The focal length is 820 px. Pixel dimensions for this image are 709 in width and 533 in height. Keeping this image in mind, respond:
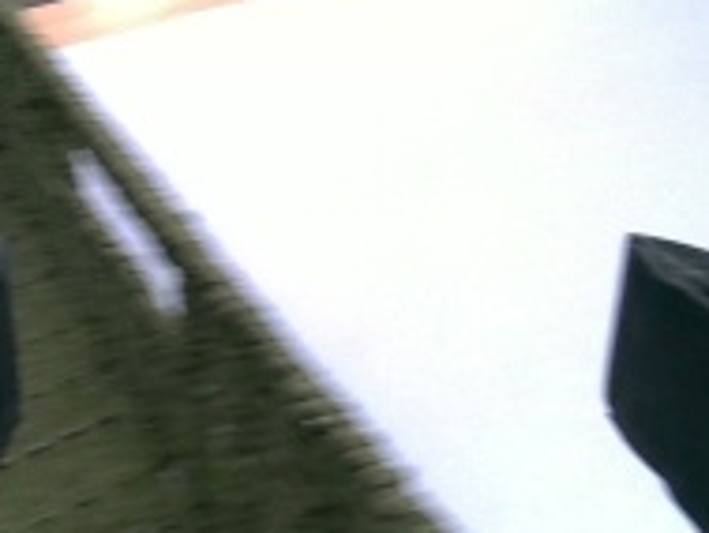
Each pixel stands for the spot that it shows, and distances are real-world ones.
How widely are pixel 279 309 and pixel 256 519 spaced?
0.140 m

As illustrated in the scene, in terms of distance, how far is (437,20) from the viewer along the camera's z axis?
1.698 ft

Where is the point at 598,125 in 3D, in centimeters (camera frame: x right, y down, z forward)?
(12.5, -7.4, 44.8)

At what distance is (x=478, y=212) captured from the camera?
0.385 m

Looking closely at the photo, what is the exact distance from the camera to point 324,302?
33.2 cm

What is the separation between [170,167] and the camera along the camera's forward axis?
38.3cm

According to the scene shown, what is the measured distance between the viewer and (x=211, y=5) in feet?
1.744

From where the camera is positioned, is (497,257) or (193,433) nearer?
(193,433)

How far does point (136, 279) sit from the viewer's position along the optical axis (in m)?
0.223

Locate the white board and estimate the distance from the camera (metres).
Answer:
(560, 106), 0.459 metres

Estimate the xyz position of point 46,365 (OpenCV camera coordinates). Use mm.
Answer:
(-110, 36, 281)

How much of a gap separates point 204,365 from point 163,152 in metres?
0.226

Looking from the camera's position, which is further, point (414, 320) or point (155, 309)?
point (414, 320)

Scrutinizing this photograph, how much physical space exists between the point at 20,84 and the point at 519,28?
1.163 feet

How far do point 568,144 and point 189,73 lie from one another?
20.5 cm

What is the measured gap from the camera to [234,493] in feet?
0.663

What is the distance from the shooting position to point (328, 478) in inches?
5.86
